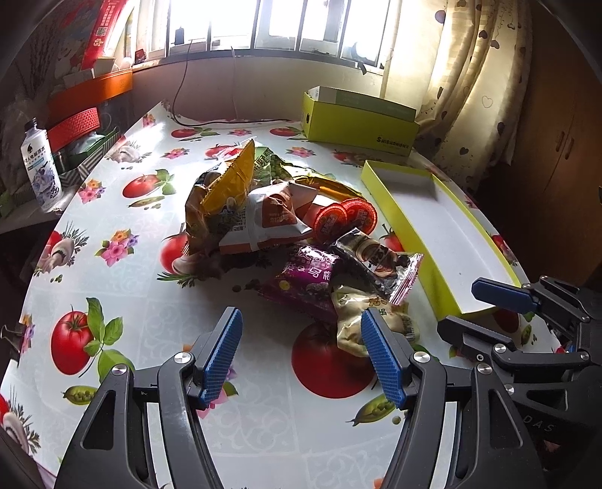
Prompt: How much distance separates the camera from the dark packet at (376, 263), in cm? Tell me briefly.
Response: Depth: 21.0 centimetres.

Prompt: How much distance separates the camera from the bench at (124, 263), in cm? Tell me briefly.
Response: Depth: 19.3 centimetres.

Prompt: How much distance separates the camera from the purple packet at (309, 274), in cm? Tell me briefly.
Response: Depth: 17.6 centimetres.

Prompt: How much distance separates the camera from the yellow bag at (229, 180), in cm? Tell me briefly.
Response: Depth: 18.5 centimetres.

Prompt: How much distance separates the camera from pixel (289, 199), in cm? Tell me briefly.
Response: Depth: 20.5 centimetres.

